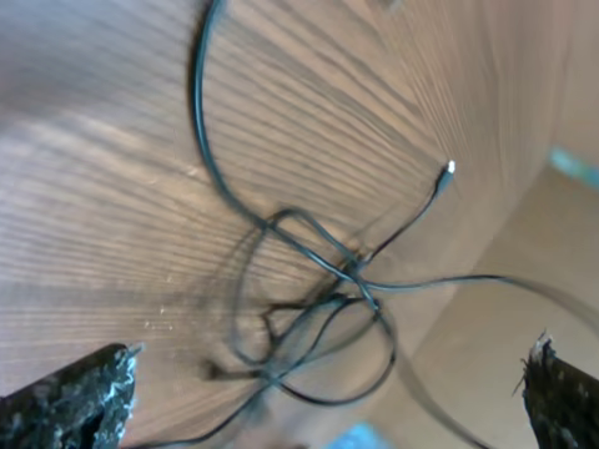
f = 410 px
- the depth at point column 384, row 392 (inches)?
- Approx. 40.6 in.
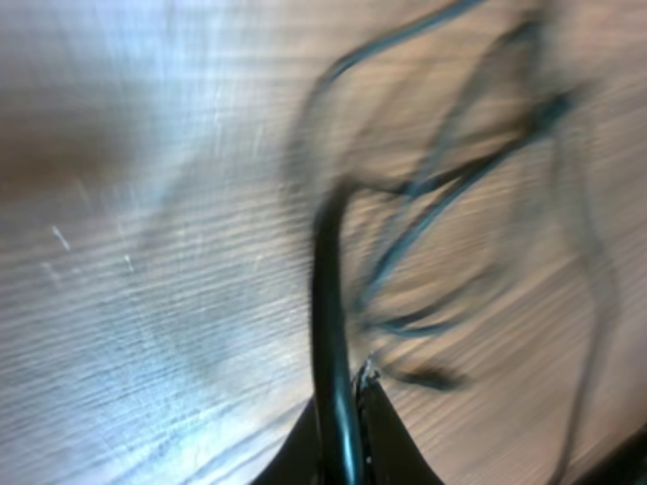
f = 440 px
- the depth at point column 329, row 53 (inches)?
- Approx. 6.0 in.
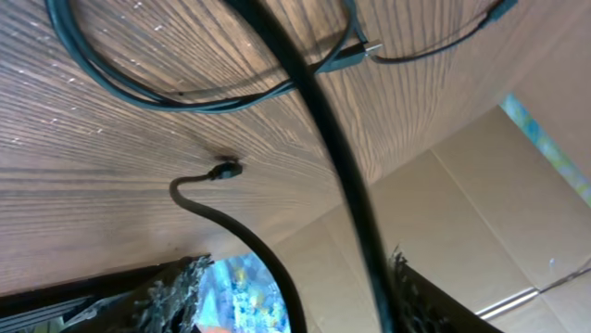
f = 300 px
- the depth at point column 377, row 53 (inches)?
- Approx. 9.4 in.
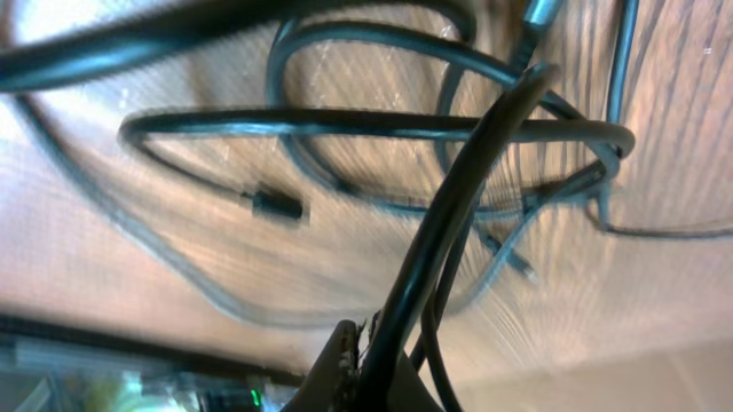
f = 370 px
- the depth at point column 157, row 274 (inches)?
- Approx. 8.6 in.
